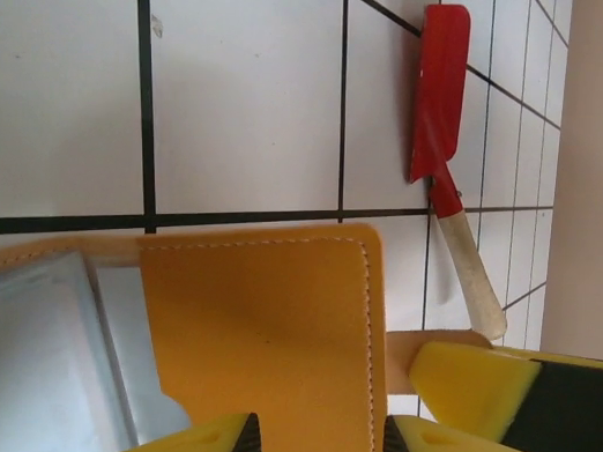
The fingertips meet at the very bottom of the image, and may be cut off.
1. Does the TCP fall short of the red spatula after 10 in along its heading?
No
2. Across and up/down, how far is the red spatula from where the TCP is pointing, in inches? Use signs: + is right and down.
(2.7, -2.9)
